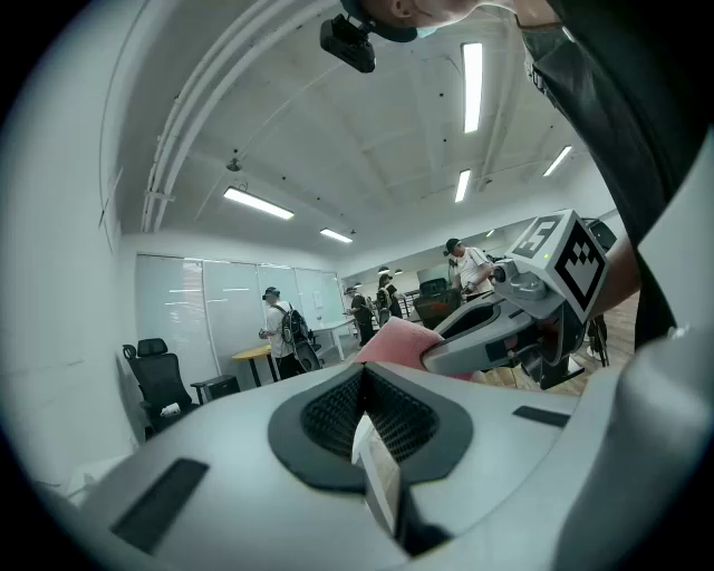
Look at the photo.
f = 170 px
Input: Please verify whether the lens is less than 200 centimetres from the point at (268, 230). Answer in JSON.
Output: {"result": false}
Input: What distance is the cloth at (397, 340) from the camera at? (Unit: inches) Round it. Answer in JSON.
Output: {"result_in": 7}
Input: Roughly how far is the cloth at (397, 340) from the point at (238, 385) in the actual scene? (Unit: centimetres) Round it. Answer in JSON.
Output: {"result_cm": 288}
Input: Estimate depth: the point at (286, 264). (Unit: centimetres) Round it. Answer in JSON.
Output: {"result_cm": 407}
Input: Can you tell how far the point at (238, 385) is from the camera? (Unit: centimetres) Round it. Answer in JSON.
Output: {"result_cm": 191}
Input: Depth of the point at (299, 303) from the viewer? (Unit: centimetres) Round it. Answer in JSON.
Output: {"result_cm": 415}
